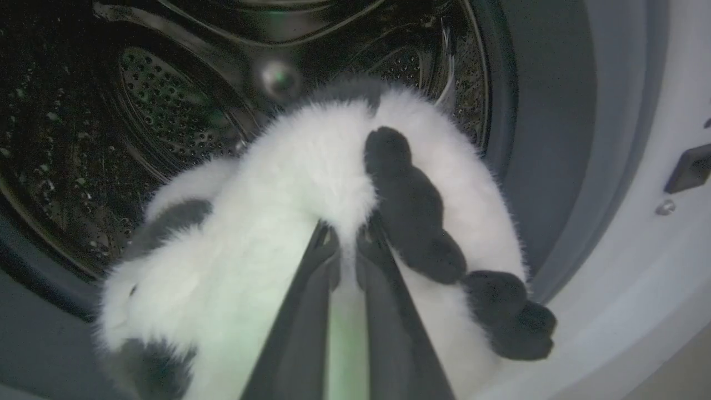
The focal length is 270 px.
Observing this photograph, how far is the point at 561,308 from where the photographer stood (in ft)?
0.505

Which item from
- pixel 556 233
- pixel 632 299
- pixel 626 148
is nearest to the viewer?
pixel 626 148

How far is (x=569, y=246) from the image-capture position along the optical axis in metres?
0.122

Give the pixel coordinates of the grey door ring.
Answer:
[555,139]

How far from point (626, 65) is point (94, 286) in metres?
0.311

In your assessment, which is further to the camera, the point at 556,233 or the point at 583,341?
the point at 583,341

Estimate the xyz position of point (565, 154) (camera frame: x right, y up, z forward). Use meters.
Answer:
(0.093, 0.017, 0.116)

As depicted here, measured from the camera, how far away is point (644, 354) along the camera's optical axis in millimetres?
158

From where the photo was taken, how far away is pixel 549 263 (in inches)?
5.19

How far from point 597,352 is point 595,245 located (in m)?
0.115

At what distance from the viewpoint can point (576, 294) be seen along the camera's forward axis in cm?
14.8

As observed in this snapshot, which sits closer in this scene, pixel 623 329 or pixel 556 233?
pixel 556 233

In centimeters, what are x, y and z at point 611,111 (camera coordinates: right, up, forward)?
(8.9, 2.8, 8.9)

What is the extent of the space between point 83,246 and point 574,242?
0.313m

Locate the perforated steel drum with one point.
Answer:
(166,110)

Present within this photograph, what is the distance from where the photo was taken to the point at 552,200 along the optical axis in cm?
12.8

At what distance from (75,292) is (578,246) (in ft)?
0.980

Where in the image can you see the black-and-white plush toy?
[289,183]

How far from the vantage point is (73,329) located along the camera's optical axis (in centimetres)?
16.0

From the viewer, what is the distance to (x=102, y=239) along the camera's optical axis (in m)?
0.211
